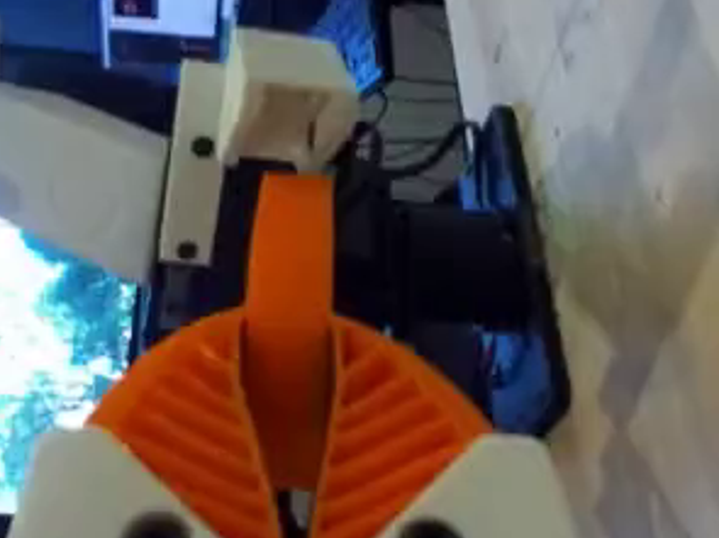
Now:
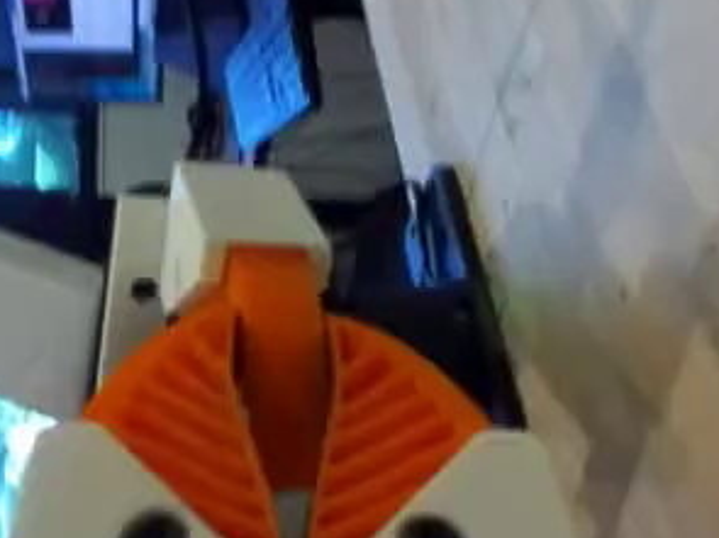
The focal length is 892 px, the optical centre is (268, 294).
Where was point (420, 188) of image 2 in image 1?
[478, 130]
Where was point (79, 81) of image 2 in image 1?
[159, 63]
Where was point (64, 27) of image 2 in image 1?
[150, 13]
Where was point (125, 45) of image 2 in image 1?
[207, 32]
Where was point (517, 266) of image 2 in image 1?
[564, 186]
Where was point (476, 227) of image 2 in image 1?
[528, 157]
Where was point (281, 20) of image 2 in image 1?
out of view
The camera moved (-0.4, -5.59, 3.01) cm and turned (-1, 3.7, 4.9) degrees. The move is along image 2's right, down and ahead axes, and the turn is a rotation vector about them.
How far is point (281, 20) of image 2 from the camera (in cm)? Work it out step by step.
In image 1: out of view, so can't triangulate
Estimated depth ≈ 88.5 cm
